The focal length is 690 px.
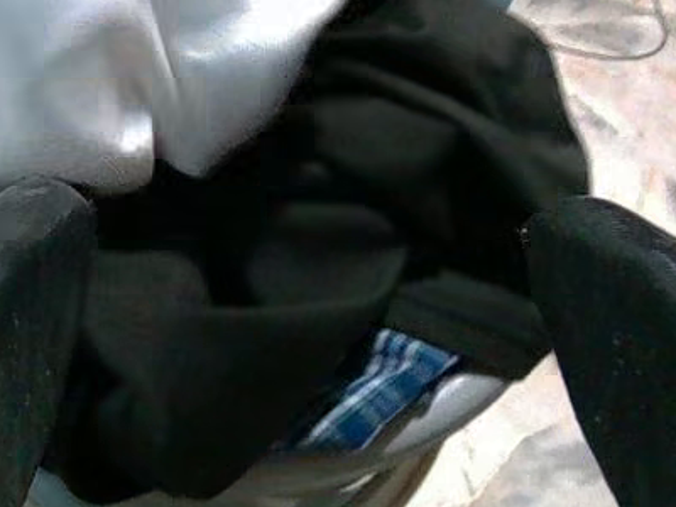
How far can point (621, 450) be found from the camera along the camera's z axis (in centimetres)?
8.7

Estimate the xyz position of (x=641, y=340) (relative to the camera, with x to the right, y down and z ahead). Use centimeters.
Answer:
(3.3, 0.9, 8.0)

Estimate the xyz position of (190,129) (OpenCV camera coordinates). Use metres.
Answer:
(-0.042, -0.035, 0.189)

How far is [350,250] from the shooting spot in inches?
9.08

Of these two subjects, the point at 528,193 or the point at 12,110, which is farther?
the point at 528,193

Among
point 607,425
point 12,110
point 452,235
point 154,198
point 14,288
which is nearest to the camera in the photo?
point 14,288

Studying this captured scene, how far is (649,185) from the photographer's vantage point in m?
1.244

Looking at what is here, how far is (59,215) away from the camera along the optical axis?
0.084 metres

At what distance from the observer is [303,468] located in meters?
0.214

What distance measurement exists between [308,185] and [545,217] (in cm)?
13.7

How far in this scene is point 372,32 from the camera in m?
0.270

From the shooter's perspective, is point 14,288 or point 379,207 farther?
point 379,207

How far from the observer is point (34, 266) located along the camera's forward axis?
0.074m

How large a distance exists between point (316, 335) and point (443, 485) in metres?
0.716

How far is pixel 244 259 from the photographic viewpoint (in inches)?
8.61

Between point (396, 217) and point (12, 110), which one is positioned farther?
point (396, 217)

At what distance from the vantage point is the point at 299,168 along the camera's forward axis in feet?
0.764

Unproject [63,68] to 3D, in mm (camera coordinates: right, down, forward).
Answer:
(-69, -47, 164)

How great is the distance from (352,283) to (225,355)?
0.063m

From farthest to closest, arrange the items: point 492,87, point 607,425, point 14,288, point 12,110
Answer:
1. point 492,87
2. point 12,110
3. point 607,425
4. point 14,288

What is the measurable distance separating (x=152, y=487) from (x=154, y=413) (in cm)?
2.2

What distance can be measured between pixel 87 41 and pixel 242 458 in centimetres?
11.6

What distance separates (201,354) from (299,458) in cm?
5.8
